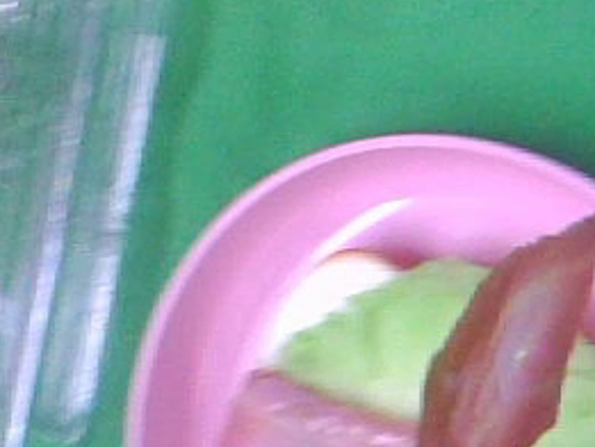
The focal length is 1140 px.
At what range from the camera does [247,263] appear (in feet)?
1.17

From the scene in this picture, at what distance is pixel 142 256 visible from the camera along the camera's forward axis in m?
0.40

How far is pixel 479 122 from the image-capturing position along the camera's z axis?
34.2 centimetres

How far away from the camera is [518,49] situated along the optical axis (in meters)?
0.34

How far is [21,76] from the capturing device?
0.43 metres

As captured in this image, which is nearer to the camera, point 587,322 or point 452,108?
point 587,322

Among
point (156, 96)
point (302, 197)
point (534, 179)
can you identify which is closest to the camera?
point (534, 179)

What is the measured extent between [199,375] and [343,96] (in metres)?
0.10

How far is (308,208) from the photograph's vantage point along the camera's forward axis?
0.35 metres

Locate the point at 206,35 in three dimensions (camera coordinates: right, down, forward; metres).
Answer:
(-0.030, -0.063, 0.393)

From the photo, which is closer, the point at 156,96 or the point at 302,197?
the point at 302,197

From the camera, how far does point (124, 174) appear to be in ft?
1.33

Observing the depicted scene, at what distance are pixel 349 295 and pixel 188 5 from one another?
127 mm

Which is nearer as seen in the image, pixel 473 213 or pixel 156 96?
pixel 473 213

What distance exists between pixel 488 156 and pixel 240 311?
3.94 inches

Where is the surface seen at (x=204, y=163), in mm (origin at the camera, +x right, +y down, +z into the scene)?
(-31, -20, 389)

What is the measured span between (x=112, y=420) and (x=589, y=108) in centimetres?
20.0

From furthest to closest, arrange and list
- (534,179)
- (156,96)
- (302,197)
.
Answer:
(156,96) > (302,197) > (534,179)

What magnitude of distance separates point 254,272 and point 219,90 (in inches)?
2.67

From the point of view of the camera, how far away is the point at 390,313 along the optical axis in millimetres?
321

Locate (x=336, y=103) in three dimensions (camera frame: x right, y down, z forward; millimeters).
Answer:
(13, -38, 366)

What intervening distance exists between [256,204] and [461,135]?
0.07m

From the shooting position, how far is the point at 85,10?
419mm
